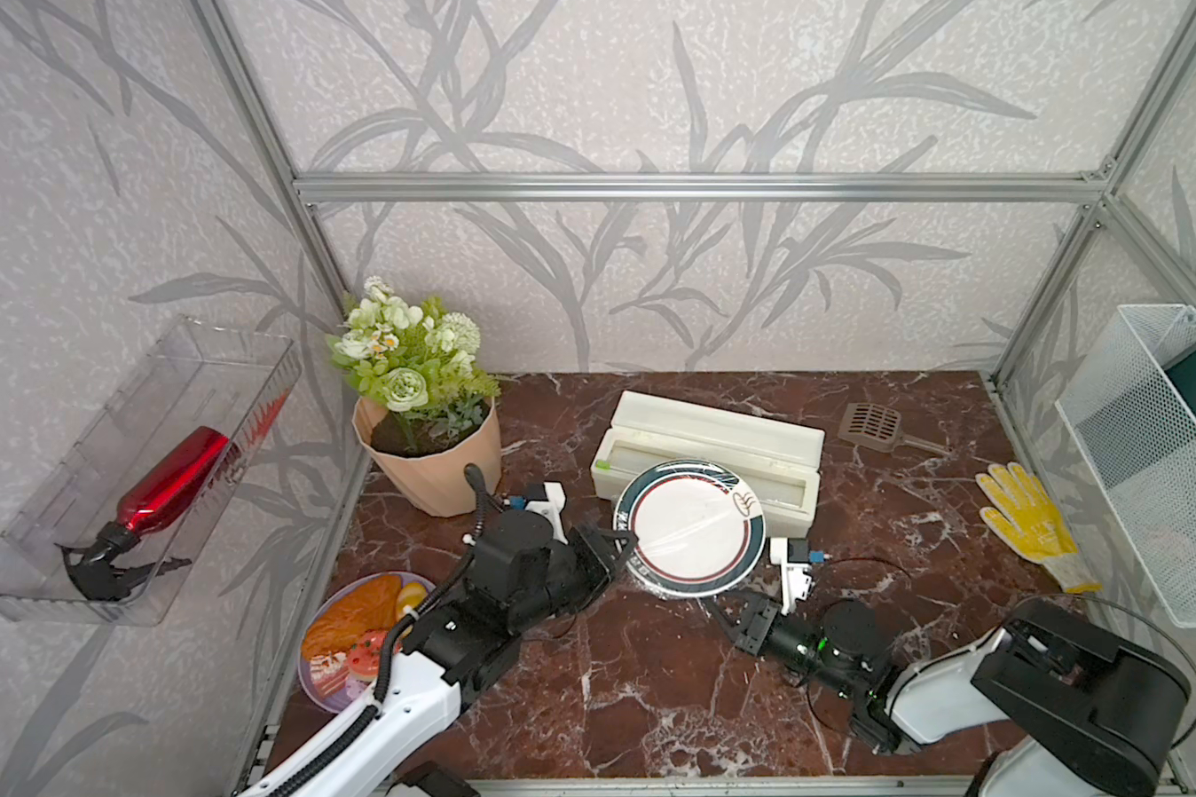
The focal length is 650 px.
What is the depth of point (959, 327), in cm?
120.2
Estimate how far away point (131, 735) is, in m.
0.702
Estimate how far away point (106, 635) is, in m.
0.675
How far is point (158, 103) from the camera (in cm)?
73.5
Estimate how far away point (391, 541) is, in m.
1.015
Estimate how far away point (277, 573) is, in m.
0.954
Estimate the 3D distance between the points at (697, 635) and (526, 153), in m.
0.729
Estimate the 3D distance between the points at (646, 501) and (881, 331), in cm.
64.0
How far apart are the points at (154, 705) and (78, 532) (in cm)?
22.9
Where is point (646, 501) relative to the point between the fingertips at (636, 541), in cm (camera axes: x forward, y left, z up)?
3.4, -1.1, 4.4
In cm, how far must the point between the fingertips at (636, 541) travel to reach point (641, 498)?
5.9
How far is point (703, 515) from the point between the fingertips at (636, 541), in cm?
8.8
